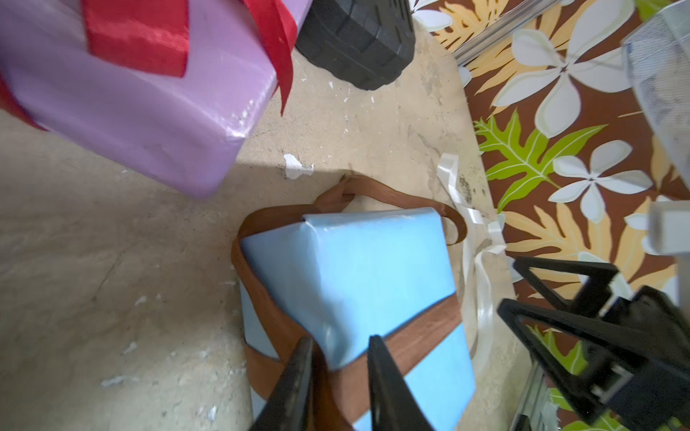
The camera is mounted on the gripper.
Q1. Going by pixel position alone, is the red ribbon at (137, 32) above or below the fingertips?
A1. In the shot, the red ribbon at (137, 32) is above the fingertips.

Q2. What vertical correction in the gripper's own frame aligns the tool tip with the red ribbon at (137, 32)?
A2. The up/down offset of the red ribbon at (137, 32) from the tool axis, in gripper coordinates, is 9.9 centimeters up.

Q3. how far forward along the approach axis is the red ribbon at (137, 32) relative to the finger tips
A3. Looks like 1.1 centimeters.

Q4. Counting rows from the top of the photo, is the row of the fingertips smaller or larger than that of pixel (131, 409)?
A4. The row number is smaller for the fingertips.

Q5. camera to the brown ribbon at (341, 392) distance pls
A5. Roughly 9.7 centimeters from the viewpoint.

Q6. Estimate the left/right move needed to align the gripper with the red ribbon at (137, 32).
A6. For the red ribbon at (137, 32): 5.2 centimeters to the left.

